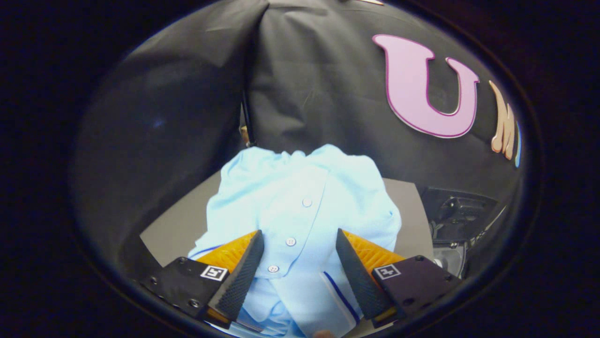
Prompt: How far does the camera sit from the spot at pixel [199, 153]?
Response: Around 23.5 cm.

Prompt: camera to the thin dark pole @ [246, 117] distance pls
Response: Roughly 34.1 cm.

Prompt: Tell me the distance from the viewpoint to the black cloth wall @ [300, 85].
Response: Around 26.9 cm.

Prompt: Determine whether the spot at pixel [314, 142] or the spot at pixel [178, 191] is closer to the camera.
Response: The spot at pixel [178, 191], I think.

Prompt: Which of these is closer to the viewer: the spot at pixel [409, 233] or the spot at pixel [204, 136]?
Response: That would be the spot at pixel [409, 233].

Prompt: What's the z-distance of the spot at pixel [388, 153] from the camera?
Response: 31.3 cm or so.

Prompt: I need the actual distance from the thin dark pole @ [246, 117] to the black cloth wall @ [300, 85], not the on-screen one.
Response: Roughly 16.0 cm.

